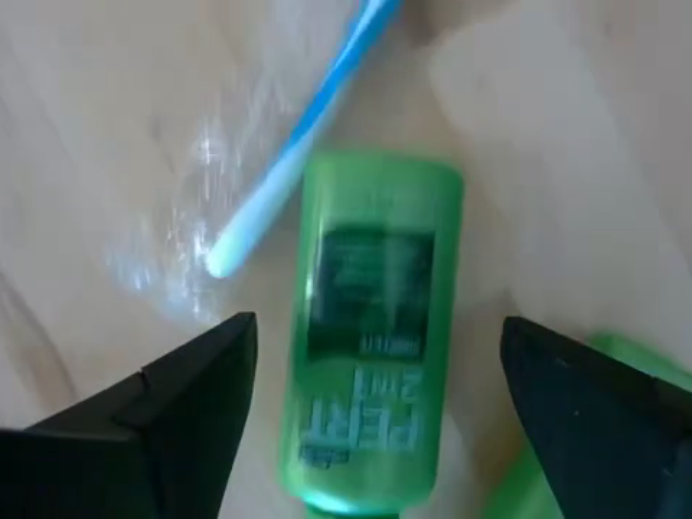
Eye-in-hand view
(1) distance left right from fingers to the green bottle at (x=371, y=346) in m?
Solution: 0.004 m left
